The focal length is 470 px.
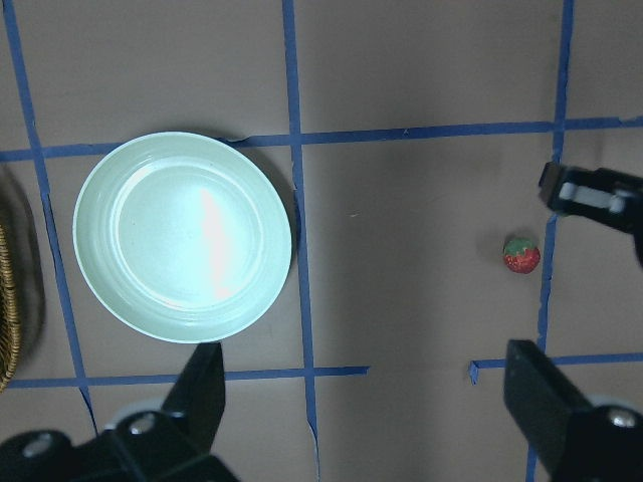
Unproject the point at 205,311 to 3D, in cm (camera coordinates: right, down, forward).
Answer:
(-12.1, 7.1, 46.0)

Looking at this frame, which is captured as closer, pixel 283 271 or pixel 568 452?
pixel 568 452

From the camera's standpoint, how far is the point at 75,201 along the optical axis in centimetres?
44.0

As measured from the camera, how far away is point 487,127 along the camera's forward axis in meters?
0.424

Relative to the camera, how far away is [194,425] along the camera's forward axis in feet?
0.376

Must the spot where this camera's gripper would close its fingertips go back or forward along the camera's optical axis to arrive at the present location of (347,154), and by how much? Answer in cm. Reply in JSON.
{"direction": "forward", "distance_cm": 27.1}

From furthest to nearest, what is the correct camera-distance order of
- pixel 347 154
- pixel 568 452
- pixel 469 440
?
pixel 469 440, pixel 347 154, pixel 568 452

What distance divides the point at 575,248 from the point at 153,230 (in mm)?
403

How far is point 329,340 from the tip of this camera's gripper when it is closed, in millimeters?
325

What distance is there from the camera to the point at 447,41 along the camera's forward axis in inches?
16.00

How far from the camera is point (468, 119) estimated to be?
0.423 metres

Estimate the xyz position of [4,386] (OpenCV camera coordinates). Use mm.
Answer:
(-309, 140, 444)

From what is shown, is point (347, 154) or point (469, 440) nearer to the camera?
point (347, 154)

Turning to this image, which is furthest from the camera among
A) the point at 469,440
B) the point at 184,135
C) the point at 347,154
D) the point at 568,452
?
the point at 469,440

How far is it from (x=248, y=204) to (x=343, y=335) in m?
0.163

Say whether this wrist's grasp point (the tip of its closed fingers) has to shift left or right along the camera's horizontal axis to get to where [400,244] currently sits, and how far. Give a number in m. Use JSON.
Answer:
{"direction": "right", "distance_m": 0.057}

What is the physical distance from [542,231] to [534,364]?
357 millimetres

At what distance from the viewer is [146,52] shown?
407 mm

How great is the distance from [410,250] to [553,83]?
0.640 feet

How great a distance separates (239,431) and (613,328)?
0.402 metres

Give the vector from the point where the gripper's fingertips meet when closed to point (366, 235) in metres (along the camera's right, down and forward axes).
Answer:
(0.024, -0.042, 0.290)

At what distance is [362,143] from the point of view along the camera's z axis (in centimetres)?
42.8

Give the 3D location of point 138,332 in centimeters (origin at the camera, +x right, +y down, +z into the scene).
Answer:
(-19.4, 9.5, 47.5)

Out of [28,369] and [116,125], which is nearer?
[116,125]

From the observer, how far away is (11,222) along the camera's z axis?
17.51 inches

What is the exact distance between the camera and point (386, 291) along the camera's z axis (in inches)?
18.26

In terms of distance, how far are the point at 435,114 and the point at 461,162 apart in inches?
1.95
